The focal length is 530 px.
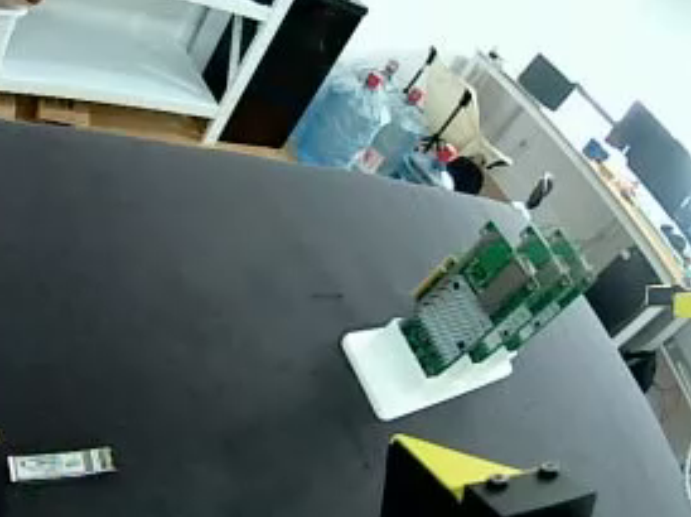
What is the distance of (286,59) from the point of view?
6.089 ft

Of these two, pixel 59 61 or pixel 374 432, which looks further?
pixel 59 61

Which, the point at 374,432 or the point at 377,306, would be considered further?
the point at 377,306

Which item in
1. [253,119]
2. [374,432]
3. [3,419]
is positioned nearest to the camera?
[3,419]

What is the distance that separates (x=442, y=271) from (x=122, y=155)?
289 mm

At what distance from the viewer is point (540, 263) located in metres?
0.431

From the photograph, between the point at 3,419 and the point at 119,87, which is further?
the point at 119,87

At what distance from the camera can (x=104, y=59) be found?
1.600 metres

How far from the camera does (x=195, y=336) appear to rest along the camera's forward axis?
1.146 feet

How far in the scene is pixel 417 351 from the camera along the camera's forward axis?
0.423 m

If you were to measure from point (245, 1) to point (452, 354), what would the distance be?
145.8 cm

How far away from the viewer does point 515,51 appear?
3.138 meters

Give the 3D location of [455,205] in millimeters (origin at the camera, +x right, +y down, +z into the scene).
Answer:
(170, -78, 798)

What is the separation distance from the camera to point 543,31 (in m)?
3.100

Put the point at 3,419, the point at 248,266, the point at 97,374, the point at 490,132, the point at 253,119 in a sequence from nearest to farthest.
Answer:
the point at 3,419
the point at 97,374
the point at 248,266
the point at 253,119
the point at 490,132

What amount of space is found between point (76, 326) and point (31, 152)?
0.170m

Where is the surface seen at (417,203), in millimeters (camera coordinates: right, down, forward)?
(100, -74, 719)

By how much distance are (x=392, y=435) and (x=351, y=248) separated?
0.682 feet

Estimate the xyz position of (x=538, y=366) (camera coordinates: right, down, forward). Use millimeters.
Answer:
(247, 131, 626)

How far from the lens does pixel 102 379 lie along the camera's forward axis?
11.17 inches

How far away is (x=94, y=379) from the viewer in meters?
0.280

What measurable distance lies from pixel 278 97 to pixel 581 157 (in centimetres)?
155.9

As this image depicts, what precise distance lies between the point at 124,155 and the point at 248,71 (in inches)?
56.48
